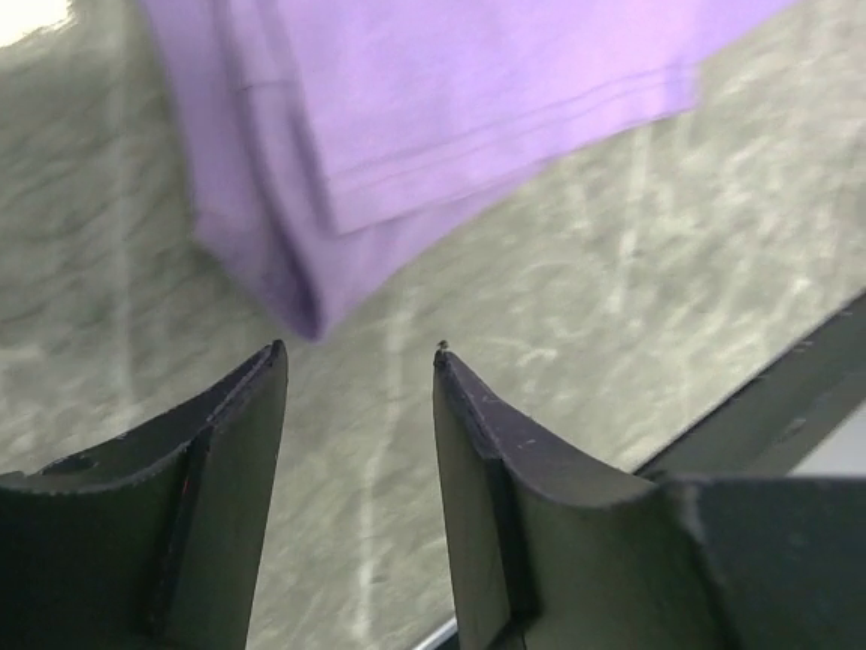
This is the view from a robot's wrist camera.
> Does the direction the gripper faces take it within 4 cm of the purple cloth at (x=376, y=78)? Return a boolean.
true
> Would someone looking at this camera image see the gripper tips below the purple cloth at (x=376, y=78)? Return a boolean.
true
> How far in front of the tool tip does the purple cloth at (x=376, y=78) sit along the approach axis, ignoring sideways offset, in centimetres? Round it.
roughly 10 cm
